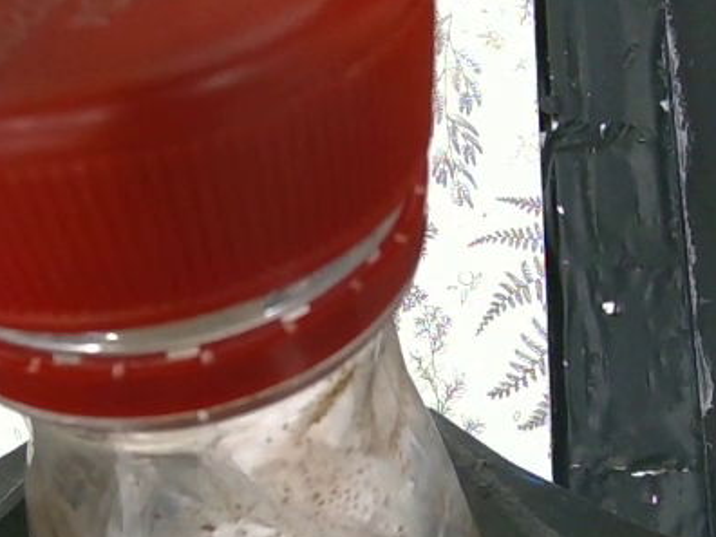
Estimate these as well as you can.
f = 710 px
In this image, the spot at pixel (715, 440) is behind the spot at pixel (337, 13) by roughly 285 millimetres.
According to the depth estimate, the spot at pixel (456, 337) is 335 millimetres from the camera.
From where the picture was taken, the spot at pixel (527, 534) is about 83 millimetres away.
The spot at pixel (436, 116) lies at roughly 367 millimetres from the camera.
